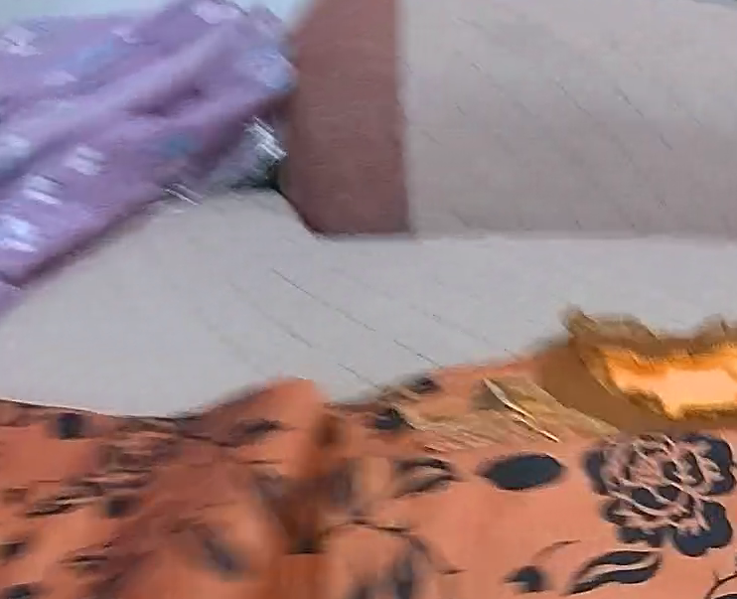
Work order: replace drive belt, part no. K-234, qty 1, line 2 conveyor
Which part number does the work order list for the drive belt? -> The drive belt's part number is K-234.
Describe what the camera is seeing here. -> A blurry close-up of patterned fabrics, one purple and one orange with dark flowers, around a pale grey surface, with a reddish-brown band at the top and a shiny gold-coloured item at the right.
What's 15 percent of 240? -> 15 percent of 240 is 36.
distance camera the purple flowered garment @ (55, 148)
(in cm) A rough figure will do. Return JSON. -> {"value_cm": 41}
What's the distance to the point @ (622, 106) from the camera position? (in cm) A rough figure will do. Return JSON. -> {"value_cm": 44}
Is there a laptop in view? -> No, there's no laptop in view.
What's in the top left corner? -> purple patterned fabric
